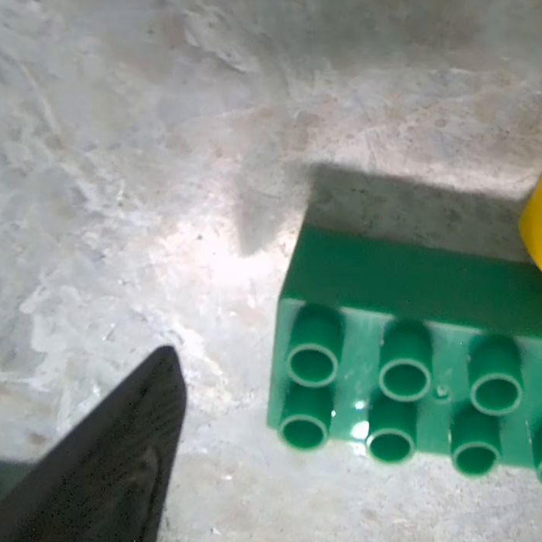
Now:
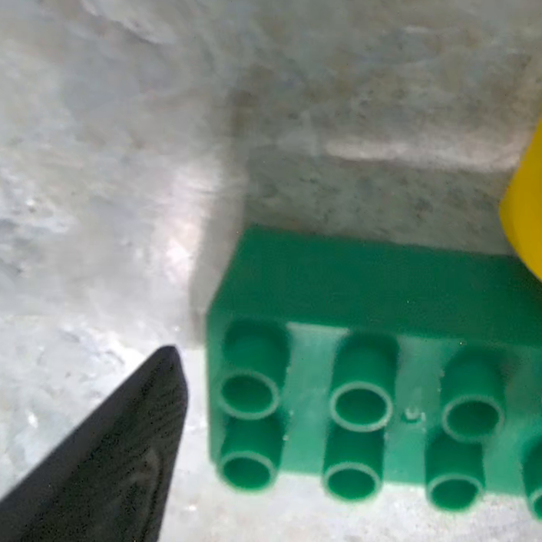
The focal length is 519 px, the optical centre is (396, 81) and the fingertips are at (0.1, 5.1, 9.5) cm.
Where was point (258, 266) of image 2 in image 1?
[317, 261]
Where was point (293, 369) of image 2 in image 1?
[347, 348]
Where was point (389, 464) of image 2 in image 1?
[420, 433]
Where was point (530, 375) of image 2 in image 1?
out of view
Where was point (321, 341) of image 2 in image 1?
[372, 325]
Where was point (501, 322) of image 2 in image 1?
[519, 315]
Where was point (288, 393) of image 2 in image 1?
[342, 367]
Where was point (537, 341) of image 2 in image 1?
out of view
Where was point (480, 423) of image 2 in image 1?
[503, 398]
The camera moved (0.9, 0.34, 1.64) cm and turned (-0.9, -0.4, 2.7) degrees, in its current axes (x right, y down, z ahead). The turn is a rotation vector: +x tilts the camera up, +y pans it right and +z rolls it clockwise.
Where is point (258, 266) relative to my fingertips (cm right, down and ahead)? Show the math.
Match in image 1: (317, 261)
Lens distortion: small
Without the rotation = (317, 261) rotated by (0.9, 0.4, -2.7) degrees = (329, 255)
Shift in x = 329 - 258 = 71 px
Pixels from centre = 329 - 396 = -67 px
Depth = (focal length * move right - pixels from centre * move ahead) / shift = (519 * 0.9 - (-67) * 1.64) / 71 = (467.1 - (-109.88)) / 71 = 576.98 / 71 = 8.1 cm
Right of the camera ≈ -2.2 cm
Down from the camera ≈ 2.7 cm
Offset = (right, down, depth) - fingertips = (-2.2, 2.7, 8.1) - (0.1, 5.1, 9.5) = (-2.3, -2.4, -1.4) cm
Between the fingers? no
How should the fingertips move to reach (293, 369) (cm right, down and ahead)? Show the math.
Match in image 1: (347, 348)
Lens distortion: small
Without the rotation = (347, 348) rotated by (0.9, 0.4, -2.7) degrees = (363, 340)
Shift in x = 363 - 293 = 70 px
Pixels from centre = 363 - 396 = -33 px
Depth = (focal length * move right - pixels from centre * move ahead) / shift = (519 * 0.9 - (-33) * 1.64) / 70 = (467.1 - (-54.12)) / 70 = 521.22 / 70 = 7.4 cm
Right of the camera ≈ -1.5 cm
Down from the camera ≈ 3.9 cm
Offset = (right, down, depth) - fingertips = (-1.5, 3.9, 7.4) - (0.1, 5.1, 9.5) = (-1.6, -1.2, -2.1) cm
Between the fingers? no
